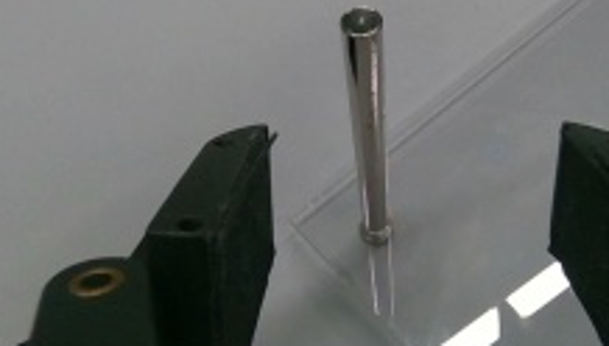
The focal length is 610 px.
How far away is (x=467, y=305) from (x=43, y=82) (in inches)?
5.33

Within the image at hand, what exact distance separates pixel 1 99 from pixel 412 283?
0.130m

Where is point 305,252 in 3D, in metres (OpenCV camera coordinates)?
(0.001, 0.018, 0.143)

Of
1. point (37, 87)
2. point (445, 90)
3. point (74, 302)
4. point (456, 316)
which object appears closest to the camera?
point (74, 302)

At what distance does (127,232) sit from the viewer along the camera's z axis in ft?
0.502

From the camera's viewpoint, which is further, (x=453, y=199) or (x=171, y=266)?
(x=453, y=199)

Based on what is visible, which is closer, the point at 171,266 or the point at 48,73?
the point at 171,266

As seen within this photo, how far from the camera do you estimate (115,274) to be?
0.072m

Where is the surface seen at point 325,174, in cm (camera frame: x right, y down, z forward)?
(0.6, 0.0, 15.4)

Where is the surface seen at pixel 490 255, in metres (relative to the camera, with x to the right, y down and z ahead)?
(0.042, 0.019, 0.137)

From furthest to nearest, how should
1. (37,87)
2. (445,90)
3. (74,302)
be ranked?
1. (37,87)
2. (445,90)
3. (74,302)

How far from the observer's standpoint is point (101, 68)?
0.601ft

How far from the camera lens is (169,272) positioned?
0.239 ft

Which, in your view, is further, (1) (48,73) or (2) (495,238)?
(1) (48,73)

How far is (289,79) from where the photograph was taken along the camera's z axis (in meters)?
0.172

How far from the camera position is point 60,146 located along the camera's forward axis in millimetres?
170

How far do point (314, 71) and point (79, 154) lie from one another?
67 mm

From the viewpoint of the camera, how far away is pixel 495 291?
0.132 metres

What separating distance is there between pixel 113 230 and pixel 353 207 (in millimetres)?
59

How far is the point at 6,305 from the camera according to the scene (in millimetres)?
148

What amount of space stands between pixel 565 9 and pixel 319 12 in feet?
0.241

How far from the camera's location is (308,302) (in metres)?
0.137
